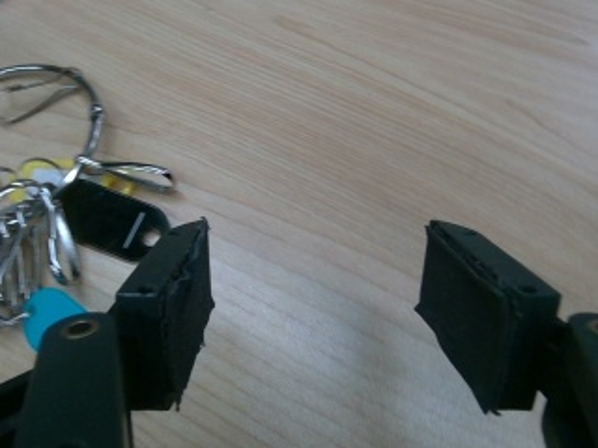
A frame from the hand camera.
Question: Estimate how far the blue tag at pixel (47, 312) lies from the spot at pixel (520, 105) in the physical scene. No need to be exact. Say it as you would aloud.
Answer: Twenty centimetres

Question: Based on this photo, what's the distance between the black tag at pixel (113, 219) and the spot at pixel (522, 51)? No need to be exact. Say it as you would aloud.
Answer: Twenty centimetres

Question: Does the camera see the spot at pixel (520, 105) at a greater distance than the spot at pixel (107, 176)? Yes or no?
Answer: Yes

